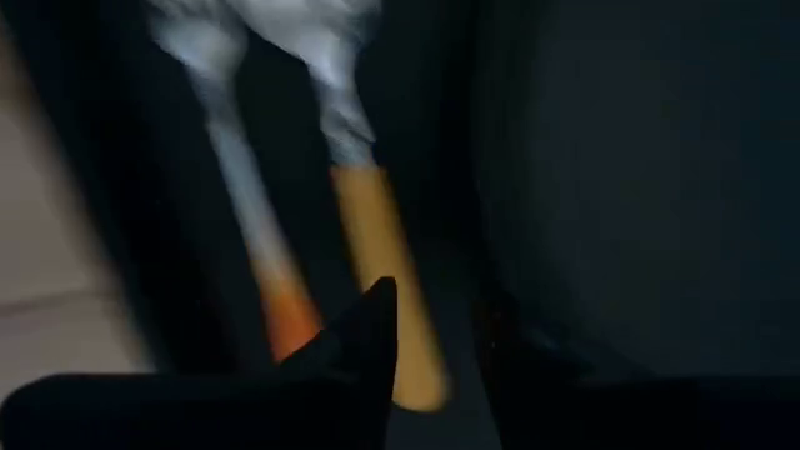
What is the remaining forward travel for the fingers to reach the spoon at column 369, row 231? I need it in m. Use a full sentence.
Looking down the gripper's axis, the fingertips are behind the spoon at column 369, row 231 by 0.040 m.
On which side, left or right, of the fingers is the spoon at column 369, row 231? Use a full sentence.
In the photo, the spoon at column 369, row 231 is found to the left of the gripper.
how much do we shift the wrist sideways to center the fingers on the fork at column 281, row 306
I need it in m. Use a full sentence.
Laterally, the fork at column 281, row 306 lies away from the gripper tips by 0.055 m left.
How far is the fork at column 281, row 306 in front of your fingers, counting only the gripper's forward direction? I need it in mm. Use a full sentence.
In the pointing direction, the distance still to close between the jaws and the fork at column 281, row 306 is 35 mm.
